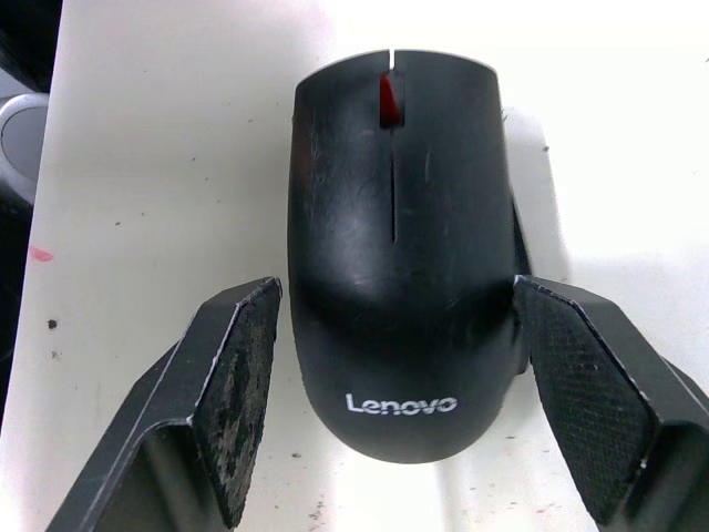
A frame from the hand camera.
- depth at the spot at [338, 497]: 4.7 in
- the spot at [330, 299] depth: 4.1 in
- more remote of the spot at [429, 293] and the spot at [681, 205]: The spot at [681, 205]
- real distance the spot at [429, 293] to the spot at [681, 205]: 3.5 in
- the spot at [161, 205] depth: 5.6 in
